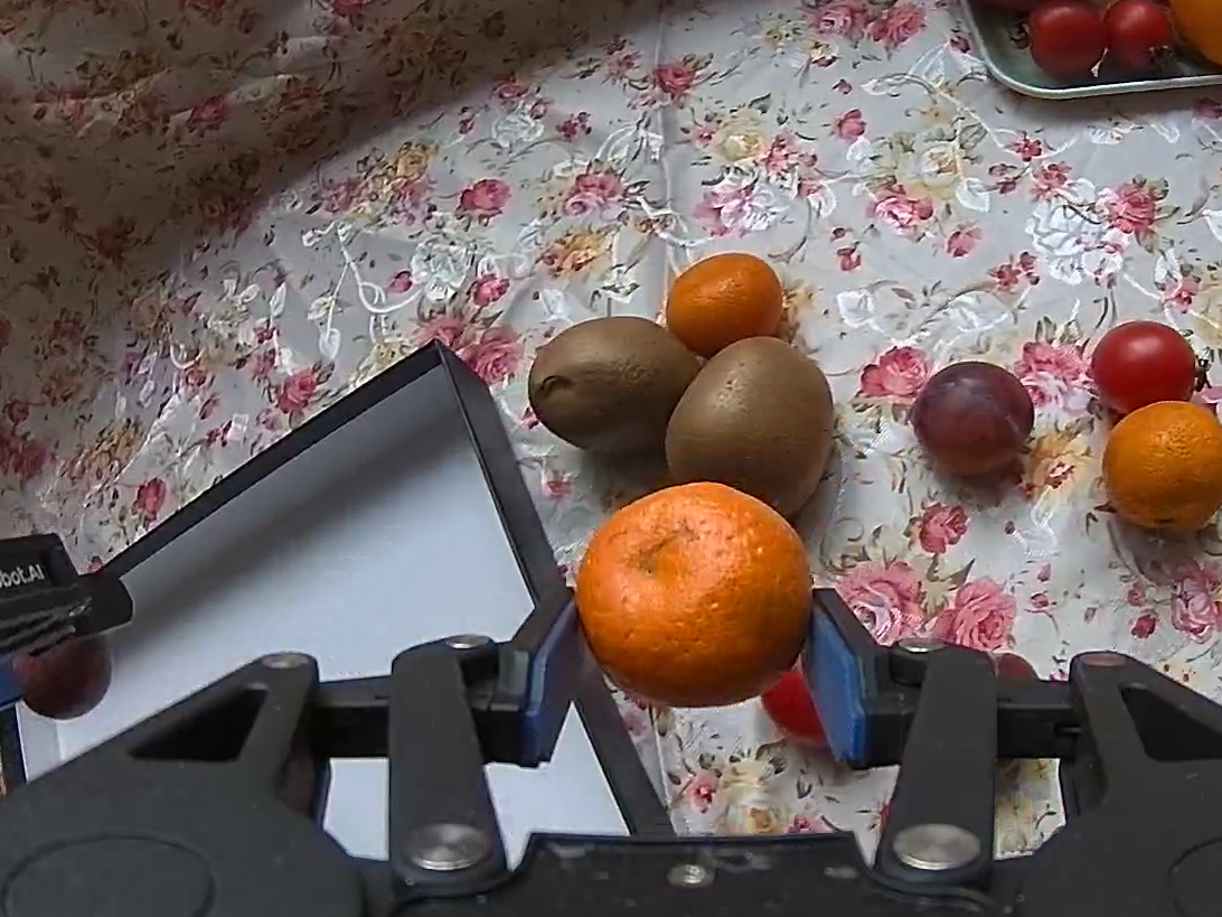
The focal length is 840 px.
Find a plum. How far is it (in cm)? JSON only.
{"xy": [975, 413], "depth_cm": 23.4}
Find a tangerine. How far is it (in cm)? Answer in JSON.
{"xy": [695, 580], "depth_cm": 11.4}
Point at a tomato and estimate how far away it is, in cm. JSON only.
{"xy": [1143, 363], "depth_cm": 22.7}
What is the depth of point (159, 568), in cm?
30.9
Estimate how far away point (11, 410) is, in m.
0.40
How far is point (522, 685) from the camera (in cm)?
9.3
